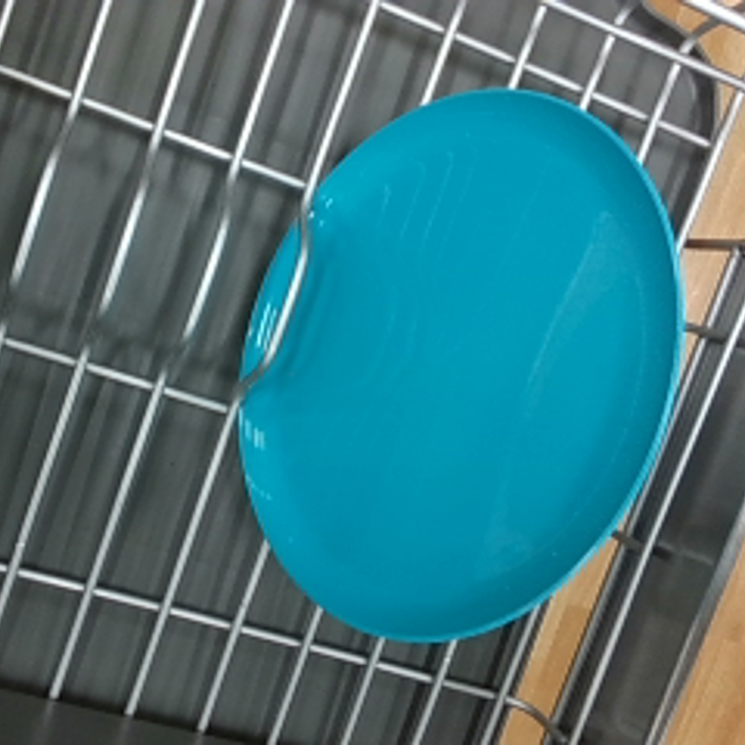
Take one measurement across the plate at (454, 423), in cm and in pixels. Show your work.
Real size ≈ 16.9 cm
Opposite edges: (379, 632), (563, 104)
Size in the image = √((563 − 379)² + (632 − 104)²) = 559 px
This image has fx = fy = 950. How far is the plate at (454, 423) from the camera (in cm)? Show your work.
Depth = focal length × real size / size in the image = 950 × 16.9 / 559 = 28.7 cm
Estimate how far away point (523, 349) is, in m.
0.29
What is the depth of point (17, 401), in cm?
36.8
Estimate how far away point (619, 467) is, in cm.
25.1
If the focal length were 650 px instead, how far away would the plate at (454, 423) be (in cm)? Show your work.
Depth = focal length × real size / size in the image = 650 × 16.9 / 559 = 19.7 cm
